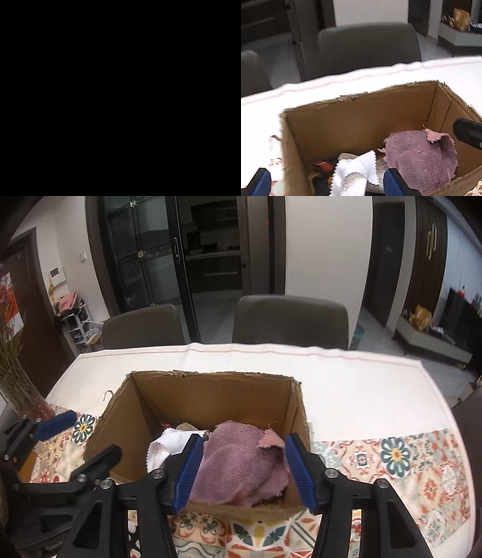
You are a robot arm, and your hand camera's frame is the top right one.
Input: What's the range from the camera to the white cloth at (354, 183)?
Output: 20.0 cm
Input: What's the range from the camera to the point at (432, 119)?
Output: 30.3 cm
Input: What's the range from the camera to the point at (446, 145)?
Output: 25.8 cm
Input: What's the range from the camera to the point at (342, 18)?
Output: 125.3 cm
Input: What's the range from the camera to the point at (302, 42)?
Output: 148.4 cm
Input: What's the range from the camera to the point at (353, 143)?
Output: 28.3 cm
